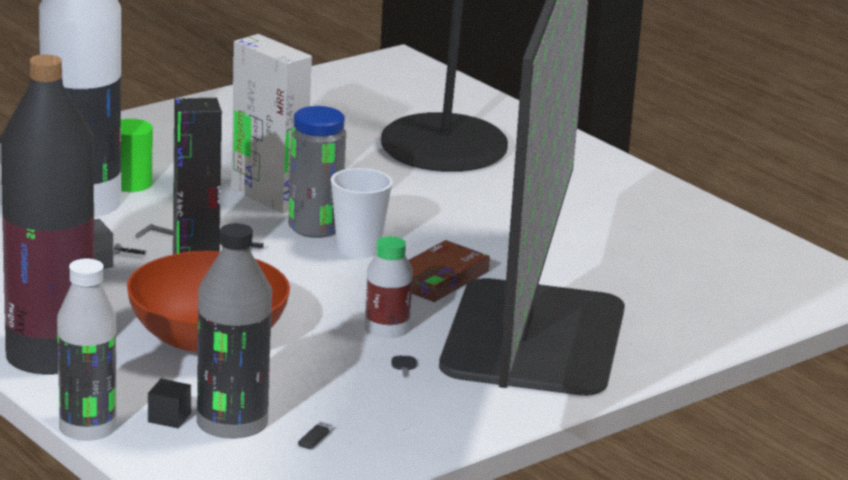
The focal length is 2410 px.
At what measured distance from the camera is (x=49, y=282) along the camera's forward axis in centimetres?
231.1

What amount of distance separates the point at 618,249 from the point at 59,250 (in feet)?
2.236

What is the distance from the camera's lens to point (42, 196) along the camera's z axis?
2.273 metres

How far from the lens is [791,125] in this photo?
18.023 ft

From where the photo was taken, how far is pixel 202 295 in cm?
221.6

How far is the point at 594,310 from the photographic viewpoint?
2.521 m

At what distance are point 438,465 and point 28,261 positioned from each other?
439mm

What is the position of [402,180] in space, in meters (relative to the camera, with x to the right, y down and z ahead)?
(-0.025, -0.070, 2.825)

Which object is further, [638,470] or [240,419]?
[638,470]

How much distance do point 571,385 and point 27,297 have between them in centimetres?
53.5

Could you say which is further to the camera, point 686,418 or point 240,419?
point 686,418

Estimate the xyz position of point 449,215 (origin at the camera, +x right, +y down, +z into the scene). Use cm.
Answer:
(2.9, -2.8, 274.2)

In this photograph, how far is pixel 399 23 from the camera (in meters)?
4.675

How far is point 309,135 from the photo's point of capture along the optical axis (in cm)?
261.7

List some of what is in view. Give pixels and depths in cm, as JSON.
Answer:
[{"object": "jar", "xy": [315, 169], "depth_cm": 262.7}]

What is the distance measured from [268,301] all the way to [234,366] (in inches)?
2.68

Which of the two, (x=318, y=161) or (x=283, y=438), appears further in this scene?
(x=318, y=161)

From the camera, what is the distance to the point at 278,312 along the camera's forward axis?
239.2 centimetres
